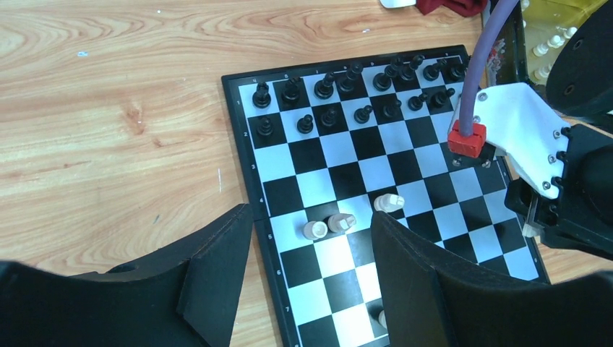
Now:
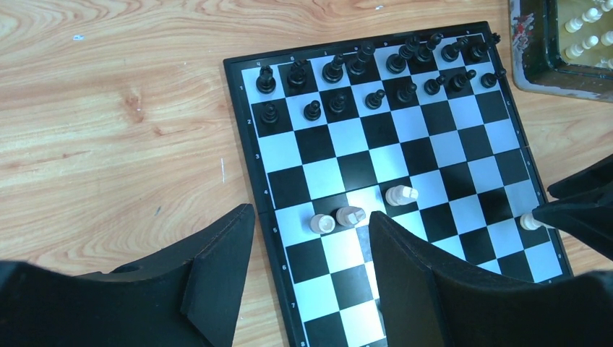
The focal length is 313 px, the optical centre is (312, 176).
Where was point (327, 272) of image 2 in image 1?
[320, 276]
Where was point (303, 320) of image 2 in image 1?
[297, 324]
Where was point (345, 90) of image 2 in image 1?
[336, 105]
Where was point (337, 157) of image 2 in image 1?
[329, 167]
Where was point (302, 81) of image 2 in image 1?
[295, 97]
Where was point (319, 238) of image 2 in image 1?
[311, 244]
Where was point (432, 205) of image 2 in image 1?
[417, 213]
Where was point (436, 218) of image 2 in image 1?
[422, 225]
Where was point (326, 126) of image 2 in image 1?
[318, 138]
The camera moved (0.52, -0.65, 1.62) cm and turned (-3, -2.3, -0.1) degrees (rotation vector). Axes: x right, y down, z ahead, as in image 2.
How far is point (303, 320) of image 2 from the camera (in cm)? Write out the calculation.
Same point in image 1: (297, 324)
Lens distortion: small
With the camera's turn undone = (297, 324) rotated by (3, 2.3, 0.1) degrees = (310, 304)
Shift in y = 304 − 320 = -16 px
Pixels from centre = 304 − 176 = 128 px
Depth = (focal length × move down − pixels from centre × move ahead) ÷ shift = (313 × (-0.65) − 128 × 1.62) ÷ (-16) = (-203.45 − 207.36) ÷ (-16) = -410.81 ÷ (-16) = 25.7 cm
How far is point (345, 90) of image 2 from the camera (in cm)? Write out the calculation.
Same point in image 1: (336, 105)
Lens distortion: small
With the camera's turn undone = (336, 105) rotated by (3, 2.3, 0.1) degrees = (349, 87)
Shift in x = 349 − 345 = 4 px, too small to triangulate
Depth ≈ 29.1 cm
